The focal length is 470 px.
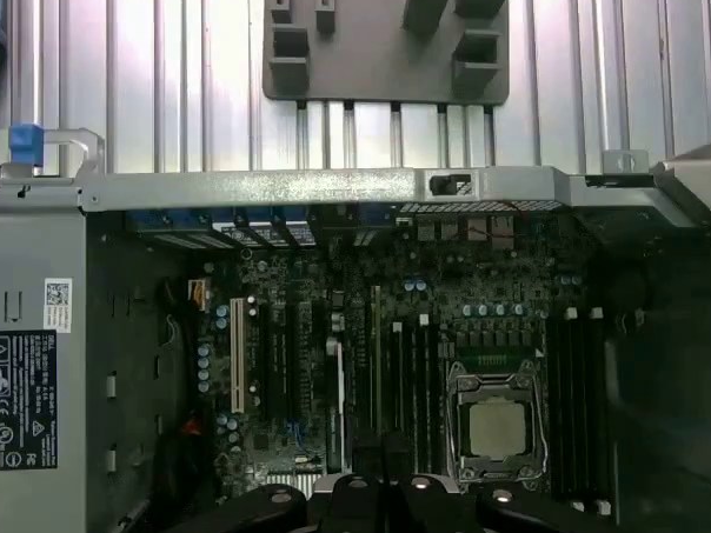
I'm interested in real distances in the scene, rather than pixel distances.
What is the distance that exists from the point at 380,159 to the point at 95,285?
0.246m

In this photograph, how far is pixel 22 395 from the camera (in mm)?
212

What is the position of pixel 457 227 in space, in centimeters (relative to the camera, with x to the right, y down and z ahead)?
(7.8, -3.0, 35.8)

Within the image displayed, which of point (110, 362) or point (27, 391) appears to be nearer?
point (27, 391)

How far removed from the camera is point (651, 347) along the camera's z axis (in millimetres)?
318

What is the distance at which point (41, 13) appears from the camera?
393 mm

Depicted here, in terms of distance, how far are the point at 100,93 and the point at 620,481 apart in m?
0.523

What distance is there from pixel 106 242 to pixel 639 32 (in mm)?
459

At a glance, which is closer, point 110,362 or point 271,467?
point 110,362

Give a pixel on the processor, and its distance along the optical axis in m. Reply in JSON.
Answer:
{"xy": [500, 427], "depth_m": 0.357}

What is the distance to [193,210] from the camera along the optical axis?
0.246m

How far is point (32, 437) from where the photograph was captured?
0.211 m

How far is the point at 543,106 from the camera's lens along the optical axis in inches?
15.88

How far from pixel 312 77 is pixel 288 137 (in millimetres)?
54

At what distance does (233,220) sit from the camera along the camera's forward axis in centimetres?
25.6

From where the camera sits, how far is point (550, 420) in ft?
1.199

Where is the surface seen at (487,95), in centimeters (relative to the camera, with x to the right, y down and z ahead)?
(11.2, -14.5, 39.8)

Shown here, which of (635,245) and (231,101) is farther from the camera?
(231,101)
